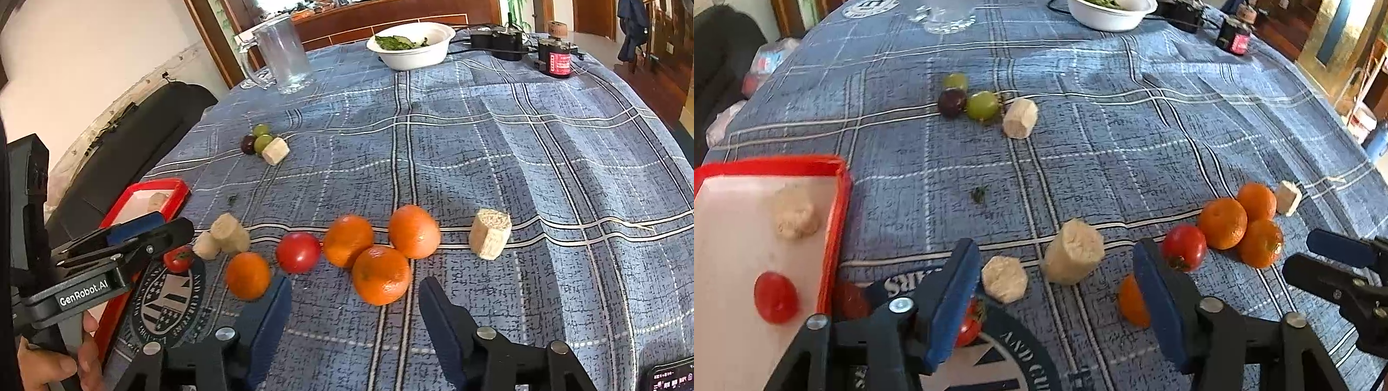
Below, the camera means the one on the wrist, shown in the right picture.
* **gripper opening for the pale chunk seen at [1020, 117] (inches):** 1
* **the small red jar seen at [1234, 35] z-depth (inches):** 17
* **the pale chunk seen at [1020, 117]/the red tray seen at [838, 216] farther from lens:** pale chunk
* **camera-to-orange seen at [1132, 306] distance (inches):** 6
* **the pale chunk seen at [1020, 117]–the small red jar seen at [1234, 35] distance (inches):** 17
